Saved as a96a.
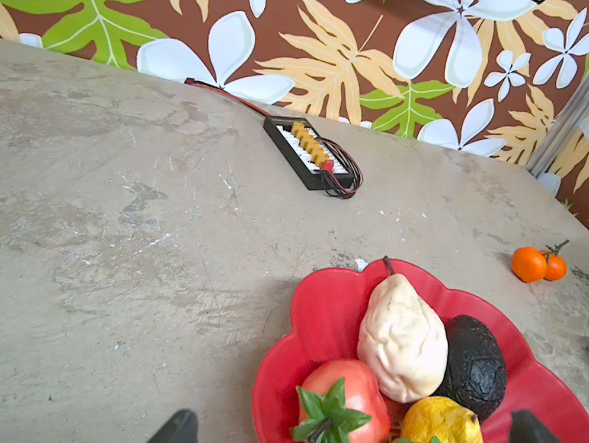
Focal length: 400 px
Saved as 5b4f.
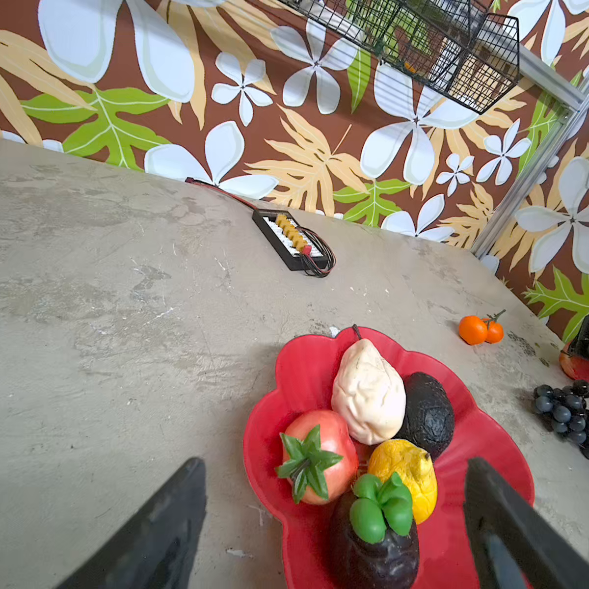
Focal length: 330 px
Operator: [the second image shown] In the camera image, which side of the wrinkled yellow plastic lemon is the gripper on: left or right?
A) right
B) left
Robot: B)
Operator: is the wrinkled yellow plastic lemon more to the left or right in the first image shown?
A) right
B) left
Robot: A)
